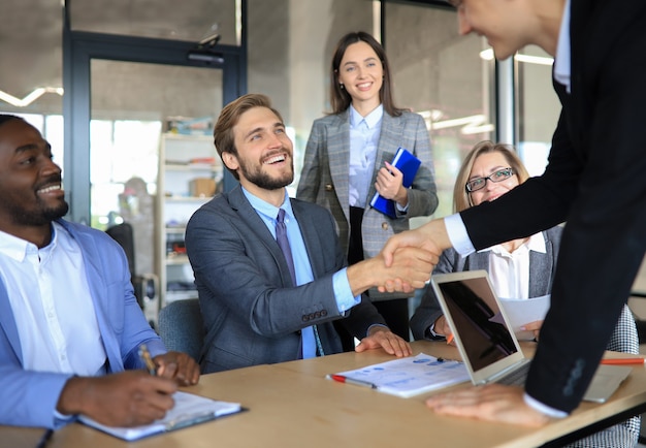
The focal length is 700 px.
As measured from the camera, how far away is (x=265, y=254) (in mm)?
2418

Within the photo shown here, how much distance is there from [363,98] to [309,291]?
1.72 metres

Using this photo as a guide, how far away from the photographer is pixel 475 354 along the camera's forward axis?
1597mm

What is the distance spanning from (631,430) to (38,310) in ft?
5.76

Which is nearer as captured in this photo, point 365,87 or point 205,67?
point 365,87

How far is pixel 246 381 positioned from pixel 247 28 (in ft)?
14.8

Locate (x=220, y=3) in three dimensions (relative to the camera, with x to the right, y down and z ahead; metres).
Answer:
(-0.83, -1.79, 5.68)

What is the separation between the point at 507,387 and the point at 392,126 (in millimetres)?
2246

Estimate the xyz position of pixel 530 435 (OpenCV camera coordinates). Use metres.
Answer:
(0.36, 0.37, 1.22)

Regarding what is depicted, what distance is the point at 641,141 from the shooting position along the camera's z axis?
112 cm

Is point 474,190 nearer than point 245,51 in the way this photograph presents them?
Yes

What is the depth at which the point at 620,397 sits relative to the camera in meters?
1.51

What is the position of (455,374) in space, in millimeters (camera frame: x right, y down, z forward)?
(328, 372, 1736)

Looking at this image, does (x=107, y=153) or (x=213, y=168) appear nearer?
(x=107, y=153)

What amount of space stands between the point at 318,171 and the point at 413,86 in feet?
9.75

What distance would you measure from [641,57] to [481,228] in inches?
31.9

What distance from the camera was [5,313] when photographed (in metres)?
1.66

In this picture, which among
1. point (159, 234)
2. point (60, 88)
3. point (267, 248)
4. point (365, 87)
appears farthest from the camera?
point (159, 234)

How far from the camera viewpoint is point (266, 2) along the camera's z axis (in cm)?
581

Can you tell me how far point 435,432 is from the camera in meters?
1.25

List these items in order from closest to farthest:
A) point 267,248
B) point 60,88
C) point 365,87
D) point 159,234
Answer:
point 267,248 → point 365,87 → point 60,88 → point 159,234

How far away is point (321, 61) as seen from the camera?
19.9 feet

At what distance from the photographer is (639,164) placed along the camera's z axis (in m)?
1.12
